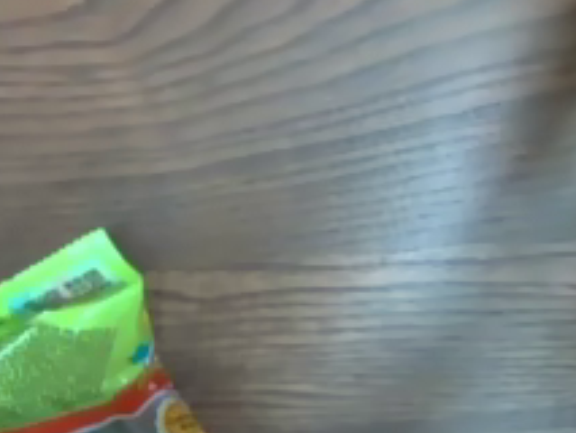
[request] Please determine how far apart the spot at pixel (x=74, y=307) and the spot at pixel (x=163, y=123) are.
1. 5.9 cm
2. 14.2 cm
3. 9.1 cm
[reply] 3. 9.1 cm
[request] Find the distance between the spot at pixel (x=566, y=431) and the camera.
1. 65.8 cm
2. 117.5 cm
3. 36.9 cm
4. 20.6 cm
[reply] 3. 36.9 cm
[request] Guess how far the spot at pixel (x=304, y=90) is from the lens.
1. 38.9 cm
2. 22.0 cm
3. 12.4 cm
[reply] 1. 38.9 cm
